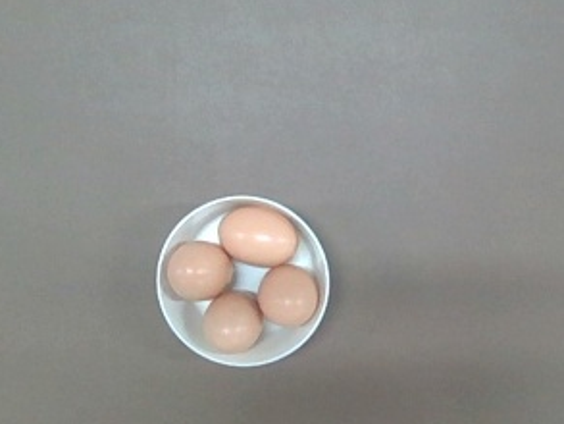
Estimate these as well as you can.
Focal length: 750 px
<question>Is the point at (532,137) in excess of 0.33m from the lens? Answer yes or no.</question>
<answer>Yes</answer>
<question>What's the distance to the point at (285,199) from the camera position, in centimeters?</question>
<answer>56cm</answer>
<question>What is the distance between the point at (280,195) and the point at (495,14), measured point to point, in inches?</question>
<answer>8in</answer>
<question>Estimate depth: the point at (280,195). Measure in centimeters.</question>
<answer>56cm</answer>
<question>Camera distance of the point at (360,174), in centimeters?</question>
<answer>55cm</answer>
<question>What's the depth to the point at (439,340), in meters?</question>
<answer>0.56m</answer>
